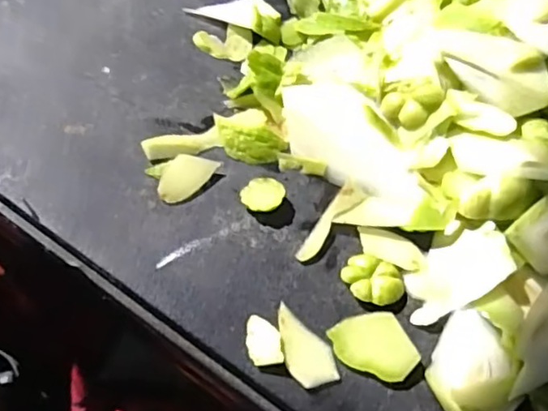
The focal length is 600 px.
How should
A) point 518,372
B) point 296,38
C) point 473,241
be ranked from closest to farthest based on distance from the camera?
point 518,372 → point 473,241 → point 296,38

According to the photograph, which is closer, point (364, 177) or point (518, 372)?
point (518, 372)

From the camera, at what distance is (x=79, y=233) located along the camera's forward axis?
1.225 feet

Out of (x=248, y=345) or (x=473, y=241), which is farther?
(x=473, y=241)

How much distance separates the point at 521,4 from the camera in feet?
1.472

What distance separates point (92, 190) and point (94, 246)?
4.2 centimetres

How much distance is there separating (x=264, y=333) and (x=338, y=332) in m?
0.044

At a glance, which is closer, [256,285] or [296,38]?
[256,285]

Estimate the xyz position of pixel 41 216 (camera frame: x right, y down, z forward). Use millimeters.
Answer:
(-147, 7, 376)

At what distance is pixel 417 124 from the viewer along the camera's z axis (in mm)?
429

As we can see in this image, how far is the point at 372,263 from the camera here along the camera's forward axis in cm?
38.3

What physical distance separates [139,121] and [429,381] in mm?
259

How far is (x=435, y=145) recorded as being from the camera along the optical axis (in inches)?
16.67

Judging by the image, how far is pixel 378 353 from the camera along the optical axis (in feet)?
1.145

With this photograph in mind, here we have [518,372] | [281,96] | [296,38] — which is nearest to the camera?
[518,372]

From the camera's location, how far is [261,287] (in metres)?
0.371

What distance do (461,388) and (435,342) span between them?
33 millimetres

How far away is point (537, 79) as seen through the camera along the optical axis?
0.429 meters

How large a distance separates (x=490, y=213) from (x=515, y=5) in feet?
0.554

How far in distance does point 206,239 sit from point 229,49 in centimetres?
17.6

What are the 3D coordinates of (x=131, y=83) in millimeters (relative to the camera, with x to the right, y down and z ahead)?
(-107, -92, 444)

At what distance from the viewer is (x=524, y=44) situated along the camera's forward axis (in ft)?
1.436

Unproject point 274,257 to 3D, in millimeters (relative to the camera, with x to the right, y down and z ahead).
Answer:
(0, 33, 384)
